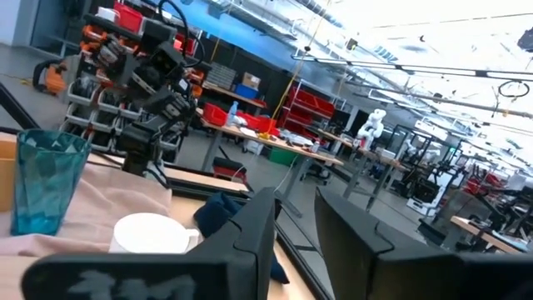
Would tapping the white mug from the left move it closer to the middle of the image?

Yes

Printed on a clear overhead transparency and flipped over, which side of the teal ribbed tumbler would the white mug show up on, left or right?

Left

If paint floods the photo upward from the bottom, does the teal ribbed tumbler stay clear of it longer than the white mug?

Yes

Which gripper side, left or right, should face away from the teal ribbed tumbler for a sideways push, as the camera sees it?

Right

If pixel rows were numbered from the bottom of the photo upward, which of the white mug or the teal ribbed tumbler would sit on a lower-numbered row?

The white mug

